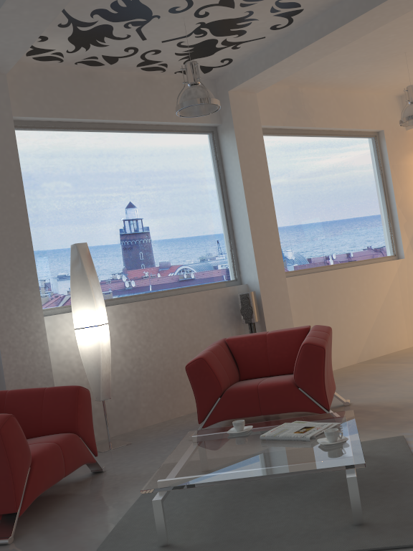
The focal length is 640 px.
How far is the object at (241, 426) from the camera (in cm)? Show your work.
Opposite edges: (226, 431), (252, 427)
Real span ~ 16.6 cm
Apparent span = sqrt((252 - 226)**2 + (431 - 427)**2) = 26 px
Depth = focal length * real span / apparent span = 640 * 16.6 / 26 = 408.6 cm
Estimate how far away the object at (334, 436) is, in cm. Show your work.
Opposite edges: (317, 442), (348, 437)
Real span ~ 16.5 cm
Apparent span = sqrt((348 - 317)**2 + (442 - 437)**2) = 31 px
Depth = focal length * real span / apparent span = 640 * 16.5 / 31 = 340.6 cm
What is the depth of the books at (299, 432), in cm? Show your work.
Opposite edges: (260, 438), (338, 424)
Real span ~ 46.2 cm
Apparent span = sqrt((338 - 260)**2 + (438 - 424)**2) = 79 px
Depth = focal length * real span / apparent span = 640 * 46.2 / 79 = 374.3 cm
